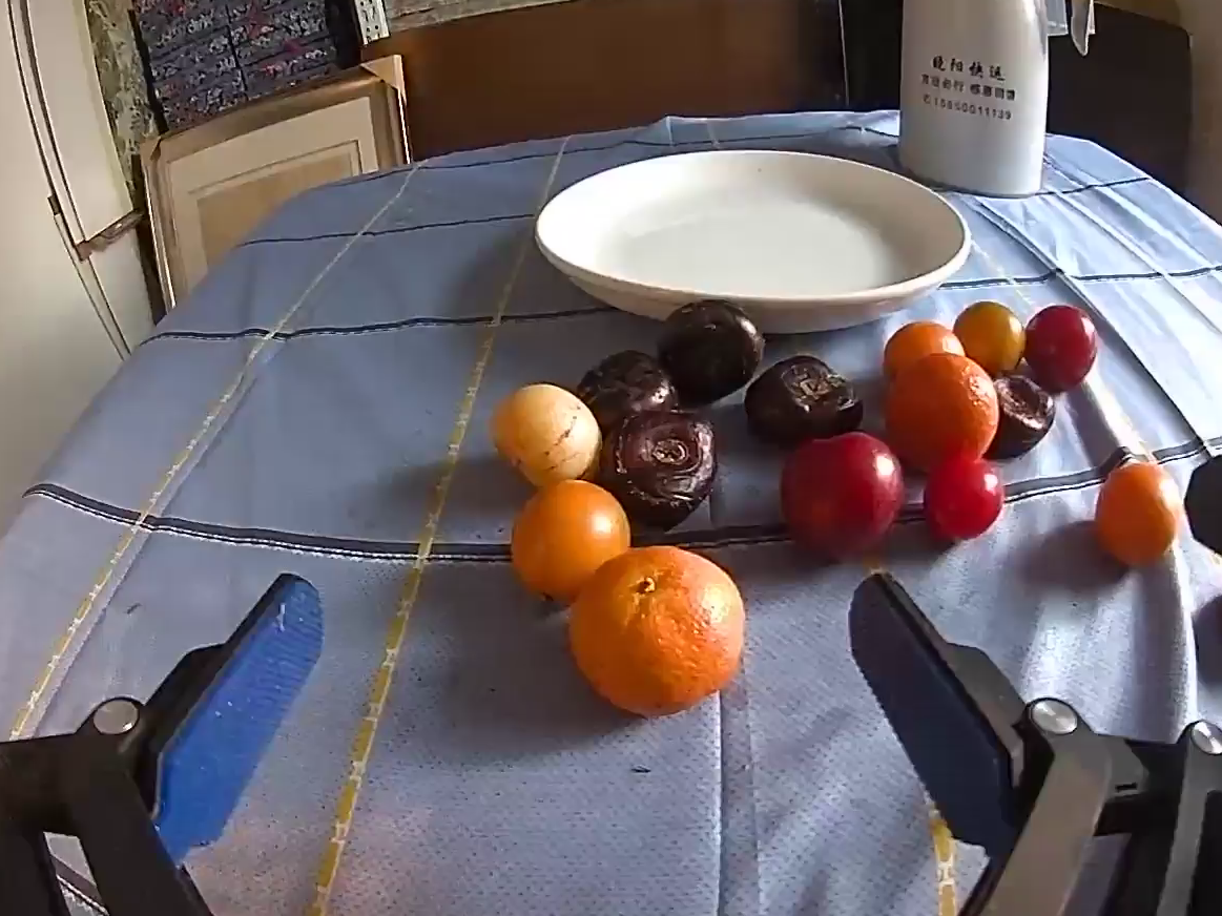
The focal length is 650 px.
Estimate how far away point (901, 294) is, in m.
0.262
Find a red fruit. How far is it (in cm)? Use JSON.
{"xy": [842, 485], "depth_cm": 18.5}
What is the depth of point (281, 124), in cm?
113.1
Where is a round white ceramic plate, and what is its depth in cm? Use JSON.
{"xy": [817, 243], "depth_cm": 38.1}
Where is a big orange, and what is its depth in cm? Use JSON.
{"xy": [660, 618], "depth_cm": 15.1}
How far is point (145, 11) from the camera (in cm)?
106.4
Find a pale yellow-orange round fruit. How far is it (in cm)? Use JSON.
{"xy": [543, 428], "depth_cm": 22.4}
